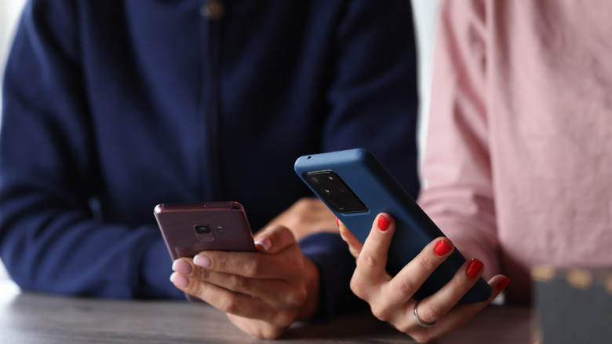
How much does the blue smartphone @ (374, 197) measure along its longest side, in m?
0.152
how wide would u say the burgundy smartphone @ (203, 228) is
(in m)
0.069
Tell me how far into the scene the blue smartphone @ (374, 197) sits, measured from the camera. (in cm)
60.1
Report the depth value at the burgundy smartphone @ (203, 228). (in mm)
679
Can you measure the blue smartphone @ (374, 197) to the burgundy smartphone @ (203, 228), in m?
0.148
